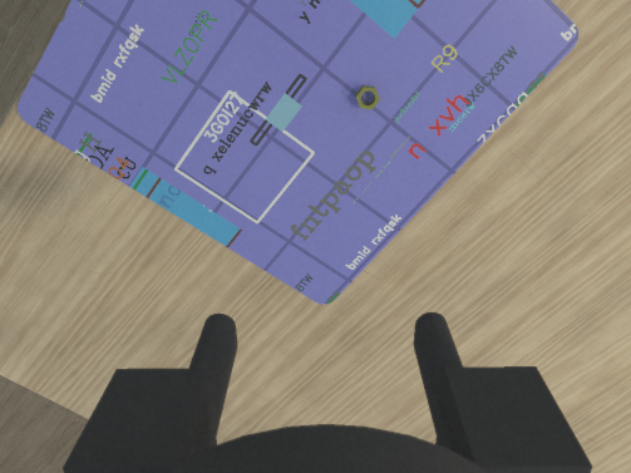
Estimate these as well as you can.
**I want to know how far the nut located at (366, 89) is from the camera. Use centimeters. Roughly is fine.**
31 cm

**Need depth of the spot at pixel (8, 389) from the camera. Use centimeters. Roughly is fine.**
147 cm

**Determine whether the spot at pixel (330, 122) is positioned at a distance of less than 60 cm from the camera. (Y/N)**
Y

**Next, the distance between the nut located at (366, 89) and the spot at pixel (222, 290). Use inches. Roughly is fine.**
7 in

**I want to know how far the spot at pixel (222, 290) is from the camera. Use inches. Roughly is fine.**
15 in

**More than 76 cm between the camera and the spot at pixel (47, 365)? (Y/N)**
N

